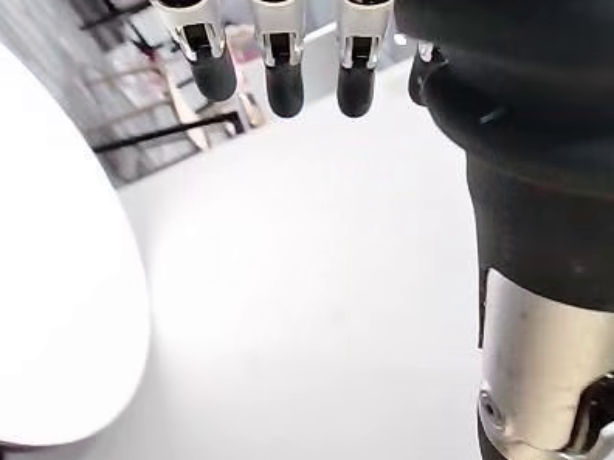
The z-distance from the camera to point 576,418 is 88 mm.
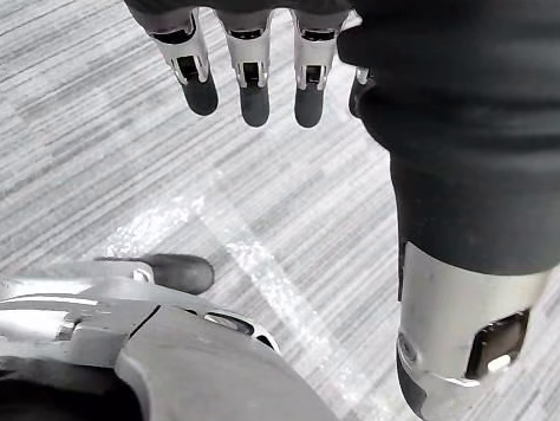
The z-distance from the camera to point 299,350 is 600 mm.
